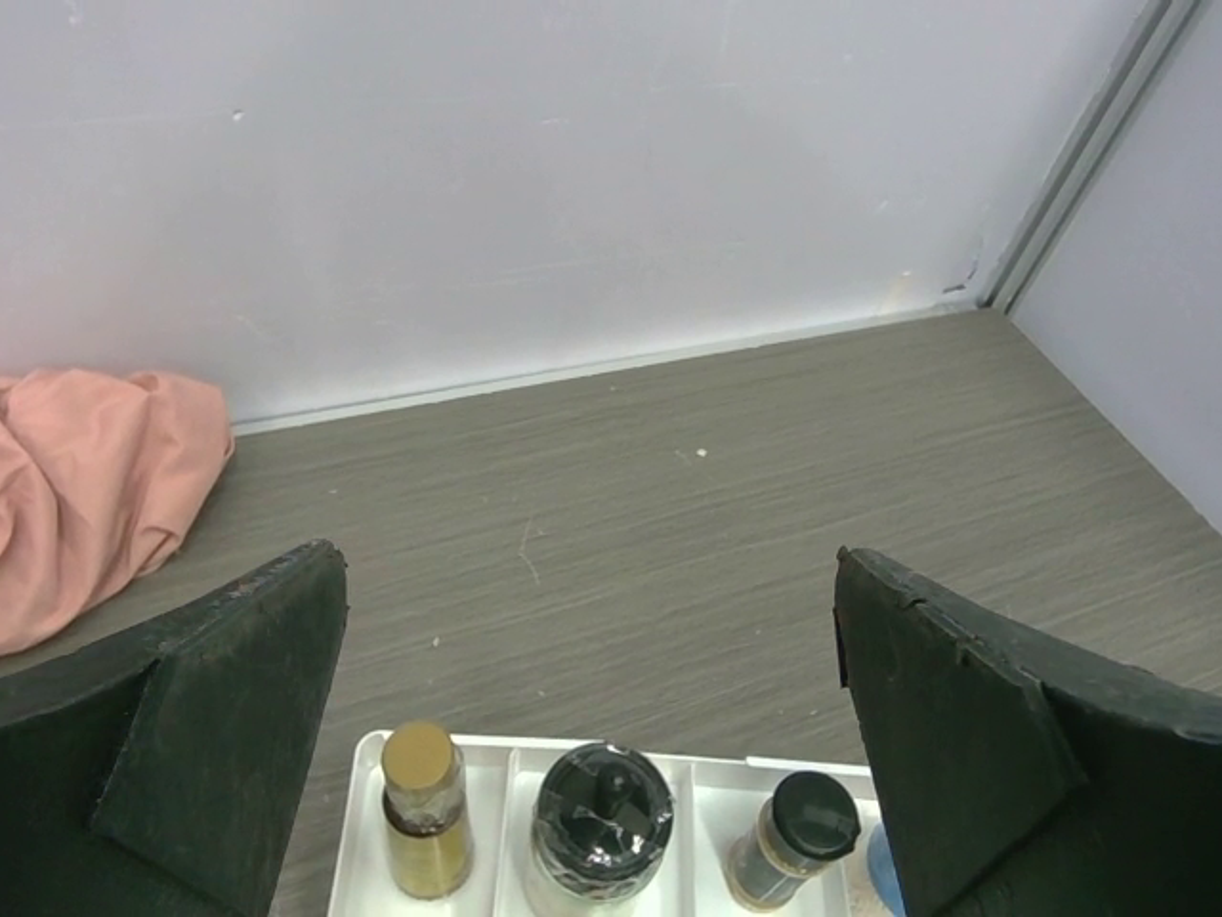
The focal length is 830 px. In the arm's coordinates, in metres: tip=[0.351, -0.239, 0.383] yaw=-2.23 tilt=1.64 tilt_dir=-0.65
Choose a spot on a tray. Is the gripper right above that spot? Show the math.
Tray: at (718, 788)
Going straight down, the gripper lands: below the image
Gap right in the image ≈ 0.116 m
Gap up in the image ≈ 0.110 m
Image right, in the arm's axes = (cos(yaw), sin(yaw)) = (cos(-2.23), sin(-2.23)) = (-0.612, -0.790)
Image up, in the arm's axes = (-sin(yaw), cos(yaw)) = (0.790, -0.612)
Move = gap right × image right + gap up × image up = 0.116 × (-0.612, -0.790) + 0.110 × (0.790, -0.612) = (0.016, -0.159) m
Target = tip + move = (0.351, -0.239) + (0.016, -0.159) = (0.367, -0.398) m
Distance to move = √(0.016² + (-0.159)²) = 0.160 m
Lined up (within 0.02 m)? 0.160 ≥ 0.02, so no
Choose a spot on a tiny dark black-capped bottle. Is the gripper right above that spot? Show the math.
Tiny dark black-capped bottle: at (802, 835)
Going straight down, the gripper lands: below the image
Gap right in the image ≈ 0.126 m
Gap up in the image ≈ 0.048 m
Image right, in the arm's axes = (cos(yaw), sin(yaw)) = (cos(-2.23), sin(-2.23)) = (-0.612, -0.790)
Image up, in the arm's axes = (-sin(yaw), cos(yaw)) = (0.790, -0.612)
Move = gap right × image right + gap up × image up = 0.126 × (-0.612, -0.790) + 0.048 × (0.790, -0.612) = (-0.039, -0.129) m
Target = tip + move = (0.351, -0.239) + (-0.039, -0.129) = (0.312, -0.368) m
Distance to move = √((-0.039)² + (-0.129)²) = 0.135 m
Lined up (within 0.02 m)? 0.135 ≥ 0.02, so no
